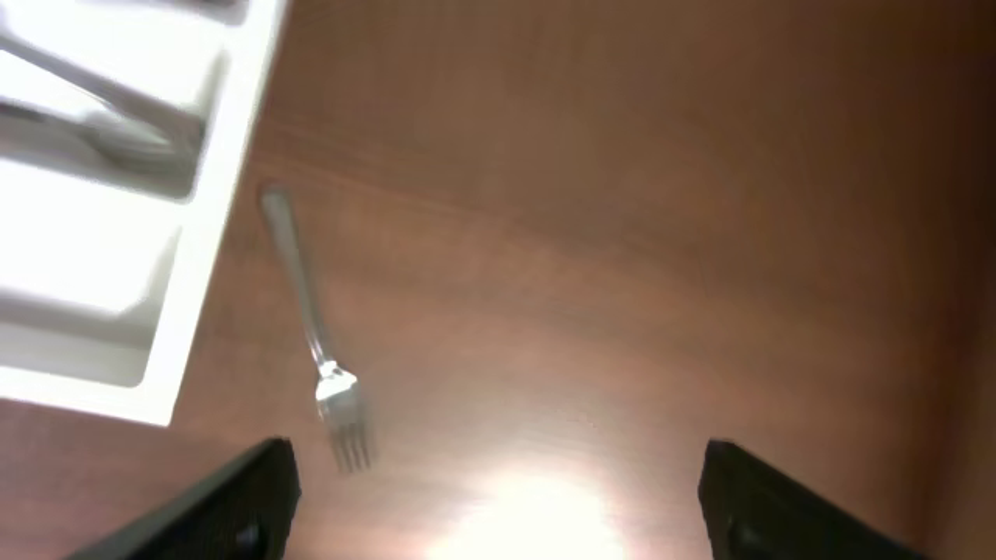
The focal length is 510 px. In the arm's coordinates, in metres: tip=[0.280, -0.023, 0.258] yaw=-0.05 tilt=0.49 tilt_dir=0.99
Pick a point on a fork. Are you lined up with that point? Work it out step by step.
Fork: at (336, 389)
Going straight down, the gripper lands at: (395, 324)
Gap right in the picture ≈ -0.039 m
Gap up in the picture ≈ -0.045 m
Picture right, in the arm's axes = (cos(yaw), sin(yaw)) = (cos(-0.05), sin(-0.05)) = (0.999, -0.050)
Picture up, in the arm's axes = (-sin(yaw), cos(yaw)) = (0.050, 0.999)
Move = gap right × picture right + gap up × picture up = -0.039 × (0.999, -0.050) + (-0.045) × (0.050, 0.999) = (-0.041, -0.043) m
Goal = tip + move = (0.280, -0.023) + (-0.041, -0.043) = (0.239, -0.066) m
Length of the move = √((-0.041)² + (-0.043)²) = 0.059 m
Lined up (within 0.02 m)? 0.059 ≥ 0.02, so no
